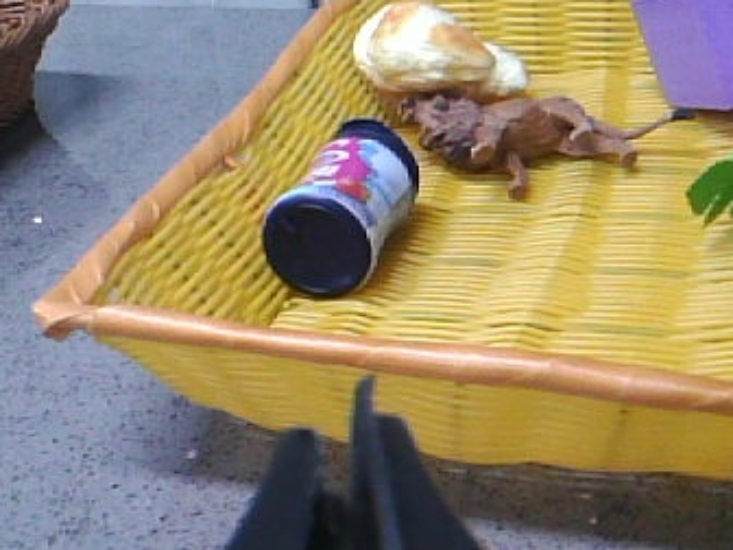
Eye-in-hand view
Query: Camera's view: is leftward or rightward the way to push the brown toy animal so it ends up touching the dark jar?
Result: leftward
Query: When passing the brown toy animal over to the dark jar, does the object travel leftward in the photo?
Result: yes
